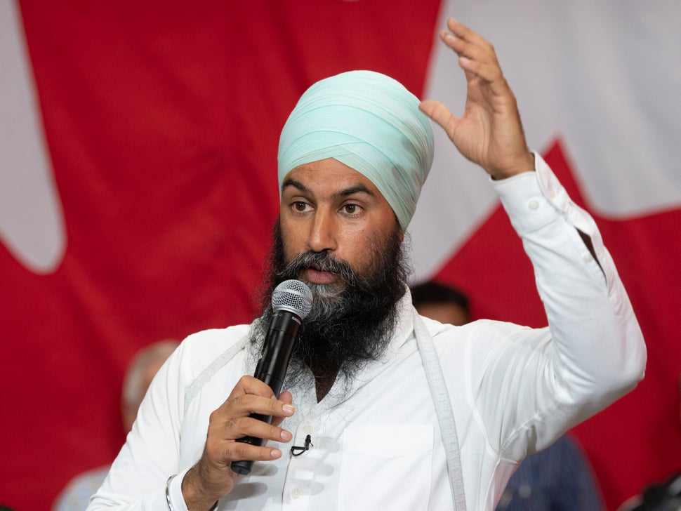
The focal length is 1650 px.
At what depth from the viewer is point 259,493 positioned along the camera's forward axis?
3.93 meters

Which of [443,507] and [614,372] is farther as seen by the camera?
[443,507]

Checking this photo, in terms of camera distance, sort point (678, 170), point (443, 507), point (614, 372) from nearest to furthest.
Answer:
point (614, 372) < point (443, 507) < point (678, 170)

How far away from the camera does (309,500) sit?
386 cm

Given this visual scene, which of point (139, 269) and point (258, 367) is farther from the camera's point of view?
point (139, 269)

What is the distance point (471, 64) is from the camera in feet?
10.8

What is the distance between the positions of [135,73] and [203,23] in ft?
1.46

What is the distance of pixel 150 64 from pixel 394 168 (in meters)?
3.74

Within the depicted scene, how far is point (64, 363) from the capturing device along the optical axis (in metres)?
7.84

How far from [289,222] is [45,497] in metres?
3.62

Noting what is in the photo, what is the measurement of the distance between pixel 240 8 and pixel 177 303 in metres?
1.52

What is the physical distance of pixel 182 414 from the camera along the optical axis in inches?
169

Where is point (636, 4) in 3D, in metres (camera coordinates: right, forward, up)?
(1.31, 7.27, 1.11)

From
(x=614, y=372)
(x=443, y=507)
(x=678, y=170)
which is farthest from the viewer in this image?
(x=678, y=170)

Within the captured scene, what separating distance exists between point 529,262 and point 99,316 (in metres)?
2.07

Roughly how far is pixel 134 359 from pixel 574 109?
95.5 inches

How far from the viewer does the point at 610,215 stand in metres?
7.47

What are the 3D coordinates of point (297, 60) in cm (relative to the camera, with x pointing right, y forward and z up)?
(-22, 823, 98)

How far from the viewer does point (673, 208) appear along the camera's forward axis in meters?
7.31

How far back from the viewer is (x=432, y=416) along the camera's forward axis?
13.0 ft

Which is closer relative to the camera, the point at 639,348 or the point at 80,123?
the point at 639,348

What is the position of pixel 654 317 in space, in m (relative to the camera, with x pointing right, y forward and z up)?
(1.37, 7.20, -0.27)

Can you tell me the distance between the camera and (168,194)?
8.16m
